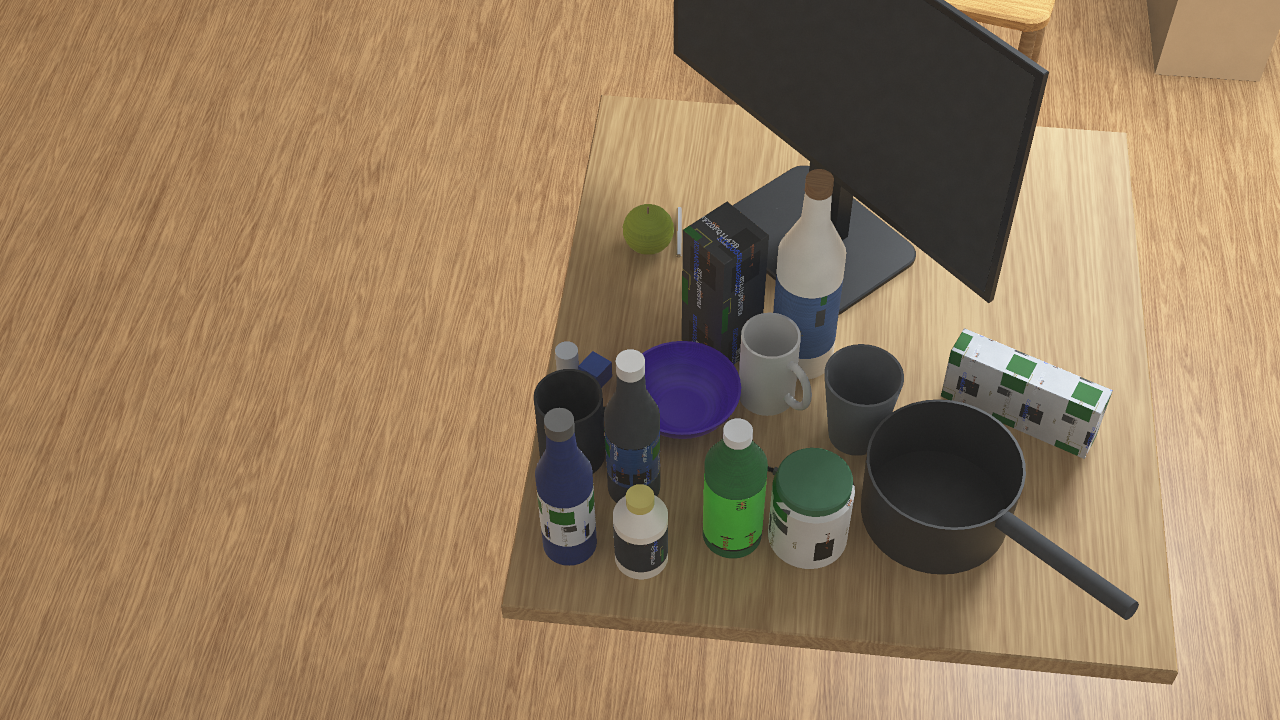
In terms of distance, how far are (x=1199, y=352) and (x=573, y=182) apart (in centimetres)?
128.9

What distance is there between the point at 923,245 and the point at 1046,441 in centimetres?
26.7

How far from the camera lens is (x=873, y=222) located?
2.077 metres

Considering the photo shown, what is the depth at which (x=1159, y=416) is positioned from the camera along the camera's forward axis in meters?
2.988

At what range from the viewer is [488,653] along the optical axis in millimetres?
2705

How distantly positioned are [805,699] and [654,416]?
1.079m

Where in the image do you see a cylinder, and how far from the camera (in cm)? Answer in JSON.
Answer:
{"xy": [566, 356], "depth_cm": 191.6}

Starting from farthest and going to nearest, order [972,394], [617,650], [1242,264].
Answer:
[1242,264] → [617,650] → [972,394]

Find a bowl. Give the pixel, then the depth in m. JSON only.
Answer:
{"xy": [691, 387], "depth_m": 1.924}

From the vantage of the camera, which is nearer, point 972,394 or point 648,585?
point 648,585

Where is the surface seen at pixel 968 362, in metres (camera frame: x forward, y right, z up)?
(1.845, 0.374, -0.003)

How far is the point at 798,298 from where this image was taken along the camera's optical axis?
1.821 metres

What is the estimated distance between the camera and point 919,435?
184.0 centimetres

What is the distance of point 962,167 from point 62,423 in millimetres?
1933

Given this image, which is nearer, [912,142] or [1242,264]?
[912,142]

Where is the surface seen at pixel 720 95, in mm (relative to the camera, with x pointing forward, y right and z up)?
(3537, 176, 577)

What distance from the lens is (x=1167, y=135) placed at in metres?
3.441

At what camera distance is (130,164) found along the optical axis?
3.430 metres

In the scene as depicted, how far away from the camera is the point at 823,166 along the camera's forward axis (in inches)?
77.09
